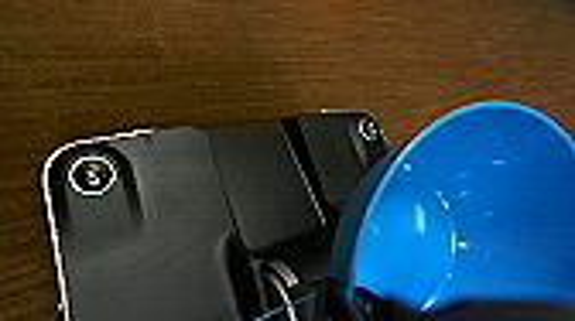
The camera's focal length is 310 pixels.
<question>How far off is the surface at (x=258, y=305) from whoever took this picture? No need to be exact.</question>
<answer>Roughly 43 centimeters</answer>
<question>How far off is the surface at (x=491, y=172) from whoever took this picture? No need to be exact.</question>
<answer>Roughly 18 centimeters</answer>
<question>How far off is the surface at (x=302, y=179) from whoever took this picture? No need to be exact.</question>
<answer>Roughly 62 centimeters</answer>
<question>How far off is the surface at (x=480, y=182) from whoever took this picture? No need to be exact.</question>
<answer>Roughly 19 centimeters</answer>
